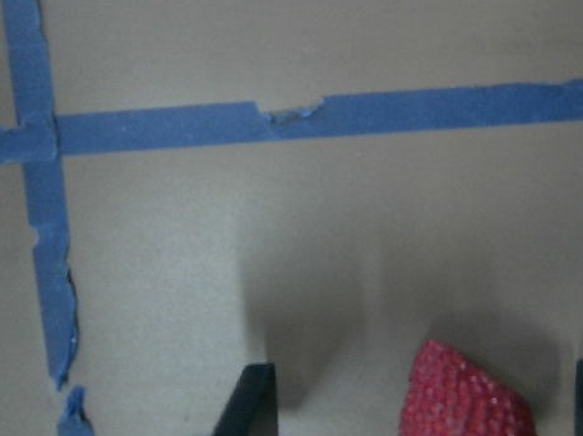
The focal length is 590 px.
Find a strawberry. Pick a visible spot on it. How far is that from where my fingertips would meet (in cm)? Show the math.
Where the fingertips would meet: pixel (423, 384), depth ≈ 16.0 cm
Strawberry: pixel (466, 425), depth ≈ 12.7 cm
Forward = object depth − fingertip depth = 12.7 − 16.0 = -3.3 cm
Right of the fingertips ≈ 0.7 cm
Down from the fingertips ≈ -0.3 cm
Straight-line distance = √(forward² + right² + down²) = √((-3.3)² + 0.7² + (-0.3)²) = 3.4 cm
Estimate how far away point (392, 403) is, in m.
0.151
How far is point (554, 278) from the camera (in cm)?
14.7
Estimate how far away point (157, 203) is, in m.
0.147
